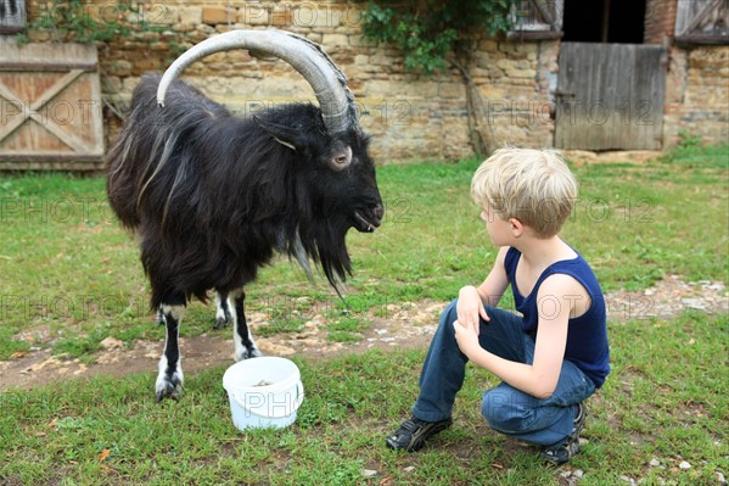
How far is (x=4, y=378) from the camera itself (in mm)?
3816

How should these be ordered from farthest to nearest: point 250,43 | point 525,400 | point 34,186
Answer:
point 34,186
point 250,43
point 525,400

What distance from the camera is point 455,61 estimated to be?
1027 cm

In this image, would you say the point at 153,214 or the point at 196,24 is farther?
the point at 196,24

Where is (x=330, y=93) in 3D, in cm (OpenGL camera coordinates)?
(-17, 75, -315)

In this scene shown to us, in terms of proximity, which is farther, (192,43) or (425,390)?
(192,43)

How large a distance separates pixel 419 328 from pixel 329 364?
89cm

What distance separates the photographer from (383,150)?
10438 millimetres

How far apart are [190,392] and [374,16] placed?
743cm

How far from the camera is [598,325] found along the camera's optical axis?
2645 mm

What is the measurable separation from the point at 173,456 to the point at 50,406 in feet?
2.97

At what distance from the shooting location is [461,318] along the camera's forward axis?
2.67 meters

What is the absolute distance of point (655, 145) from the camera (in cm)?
1130

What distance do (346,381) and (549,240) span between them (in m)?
1.54

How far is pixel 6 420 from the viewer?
3.23 m

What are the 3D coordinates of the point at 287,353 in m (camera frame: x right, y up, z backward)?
(-0.50, -0.72, -4.10)

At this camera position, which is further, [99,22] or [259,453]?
[99,22]

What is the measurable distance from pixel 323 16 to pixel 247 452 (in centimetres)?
802

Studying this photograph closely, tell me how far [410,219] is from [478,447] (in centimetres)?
425

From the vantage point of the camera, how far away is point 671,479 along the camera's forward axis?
2783mm

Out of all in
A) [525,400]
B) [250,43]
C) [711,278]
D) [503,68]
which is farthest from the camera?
[503,68]

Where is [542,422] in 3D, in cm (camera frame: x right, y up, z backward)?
(74, -74, -262)

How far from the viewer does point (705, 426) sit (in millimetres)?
3174
